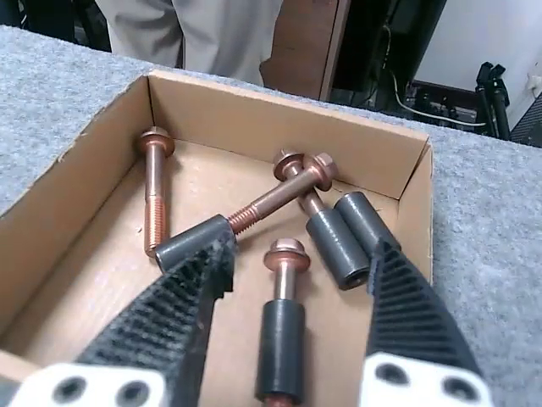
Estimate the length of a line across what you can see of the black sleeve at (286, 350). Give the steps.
Physical span ~ 1.7 cm
Endpoints: (259, 348), (303, 352)
Apparent span = sqrt((303 - 259)**2 + (352 - 348)**2) = 44 px
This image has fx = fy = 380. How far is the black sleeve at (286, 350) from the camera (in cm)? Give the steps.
Depth = focal length * physical span / apparent span = 380 * 1.7 / 44 = 14.7 cm
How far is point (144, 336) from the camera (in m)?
0.087
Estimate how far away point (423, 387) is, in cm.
8.0
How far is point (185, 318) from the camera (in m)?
0.094
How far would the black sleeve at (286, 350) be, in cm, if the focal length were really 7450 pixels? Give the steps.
Depth = focal length * physical span / apparent span = 7450 * 1.7 / 44 = 287.8 cm
